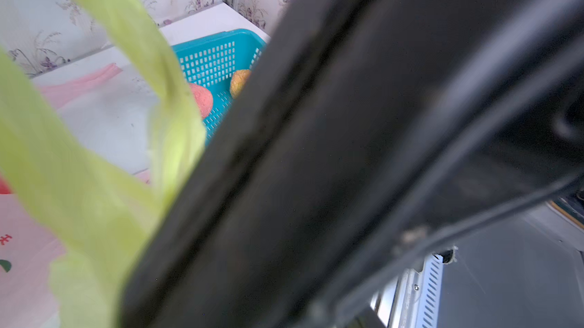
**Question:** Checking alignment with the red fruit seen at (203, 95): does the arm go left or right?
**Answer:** Left

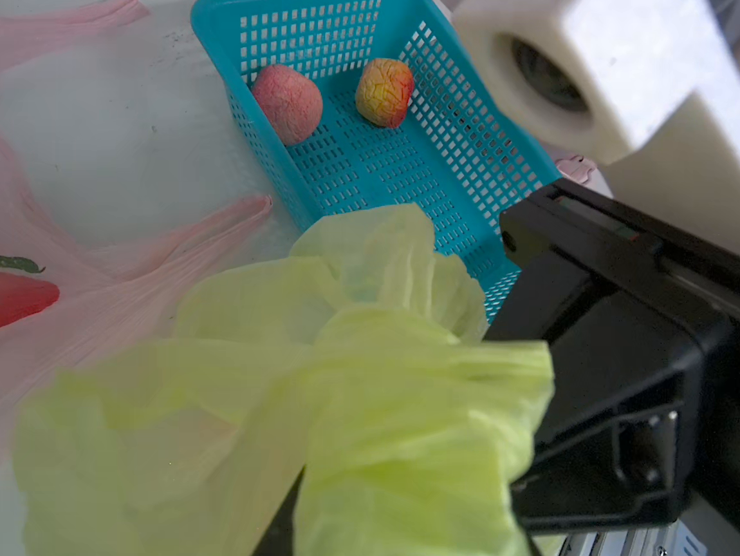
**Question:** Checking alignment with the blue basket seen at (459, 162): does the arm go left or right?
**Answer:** Right

